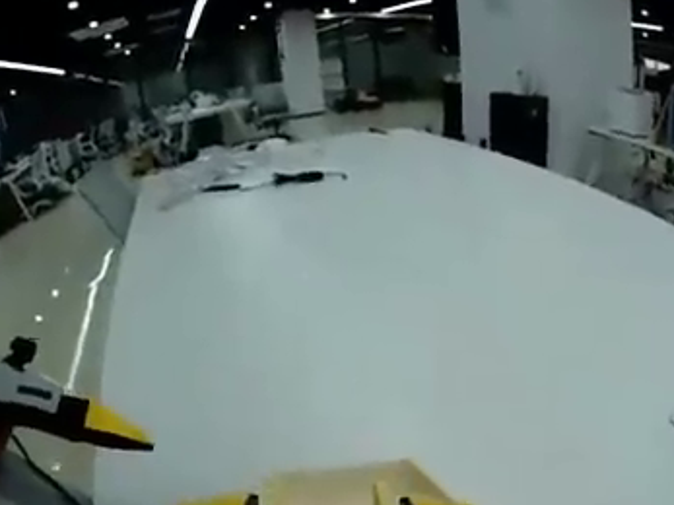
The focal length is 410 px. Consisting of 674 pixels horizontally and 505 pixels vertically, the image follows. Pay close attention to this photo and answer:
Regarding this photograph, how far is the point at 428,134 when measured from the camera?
1695 millimetres

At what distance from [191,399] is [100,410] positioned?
0.674 ft

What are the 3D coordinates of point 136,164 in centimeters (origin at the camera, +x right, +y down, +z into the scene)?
(-275.4, -131.9, 518.6)

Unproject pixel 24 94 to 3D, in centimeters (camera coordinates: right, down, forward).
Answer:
(-432.6, -246.7, 426.0)

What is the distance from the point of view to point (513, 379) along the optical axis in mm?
400

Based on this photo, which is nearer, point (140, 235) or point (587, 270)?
point (587, 270)

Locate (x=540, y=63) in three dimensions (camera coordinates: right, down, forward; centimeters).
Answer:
(134.4, -132.5, 231.5)

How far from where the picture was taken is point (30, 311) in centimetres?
257.6

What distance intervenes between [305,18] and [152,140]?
108.12 inches

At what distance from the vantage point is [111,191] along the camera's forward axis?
1.075 metres

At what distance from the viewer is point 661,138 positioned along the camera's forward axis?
1.813 metres

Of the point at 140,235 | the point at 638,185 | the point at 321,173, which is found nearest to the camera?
the point at 140,235

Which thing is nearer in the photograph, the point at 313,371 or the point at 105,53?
the point at 313,371

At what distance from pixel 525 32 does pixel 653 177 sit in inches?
52.40

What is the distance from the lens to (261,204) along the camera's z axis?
99.3 cm

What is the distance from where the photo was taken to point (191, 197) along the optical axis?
3.775 ft

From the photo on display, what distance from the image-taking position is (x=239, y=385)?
1.420 feet

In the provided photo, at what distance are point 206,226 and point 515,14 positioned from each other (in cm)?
268.7

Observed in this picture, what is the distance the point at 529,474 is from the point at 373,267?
0.414 meters

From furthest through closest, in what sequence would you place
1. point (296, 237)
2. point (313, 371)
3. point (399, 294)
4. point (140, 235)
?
point (140, 235) > point (296, 237) > point (399, 294) > point (313, 371)

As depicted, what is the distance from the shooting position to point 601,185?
2.441 metres

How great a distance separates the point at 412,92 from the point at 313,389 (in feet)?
18.529

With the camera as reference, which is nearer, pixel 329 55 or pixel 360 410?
pixel 360 410
